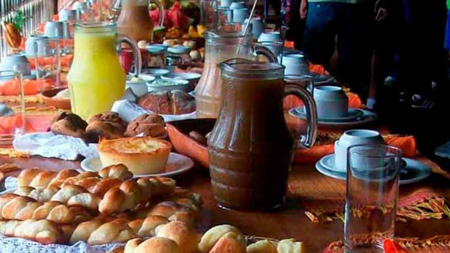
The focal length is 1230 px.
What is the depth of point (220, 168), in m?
1.97
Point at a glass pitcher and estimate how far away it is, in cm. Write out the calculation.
Pixel: (254, 135)
Opposite edges: (246, 208), (263, 63)
Size in the image = √((263 - 246)² + (208 - 63)²) = 146 px
Physical size ≈ 23.2 cm
Distance = focal length × physical size / size in the image = 1230 × 23.2 / 146 = 195.5 cm
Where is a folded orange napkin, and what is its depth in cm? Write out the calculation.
Pixel: (330, 149)
Opposite edges: (294, 156), (415, 143)
Size in the image = √((415 - 294)² + (156 - 143)²) = 122 px
Physical size ≈ 22.8 cm
Distance = focal length × physical size / size in the image = 1230 × 22.8 / 122 = 229.9 cm
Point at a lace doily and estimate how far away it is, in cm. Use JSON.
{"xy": [28, 247], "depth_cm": 171.5}
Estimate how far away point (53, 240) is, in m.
1.72
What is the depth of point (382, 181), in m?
1.77
